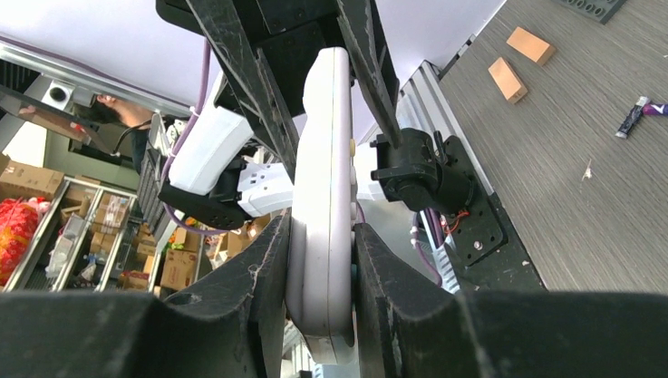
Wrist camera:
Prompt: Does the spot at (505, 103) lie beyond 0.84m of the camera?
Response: Nope

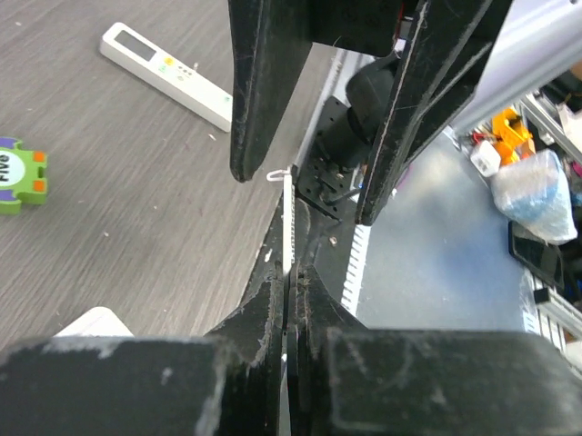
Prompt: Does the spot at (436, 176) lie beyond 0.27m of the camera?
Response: Yep

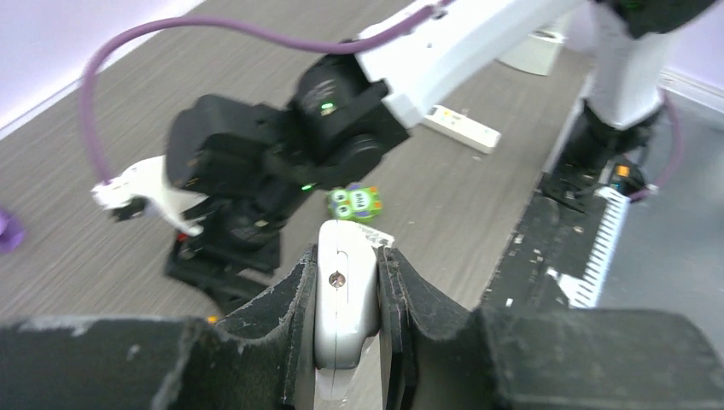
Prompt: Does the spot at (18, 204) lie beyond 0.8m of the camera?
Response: Nope

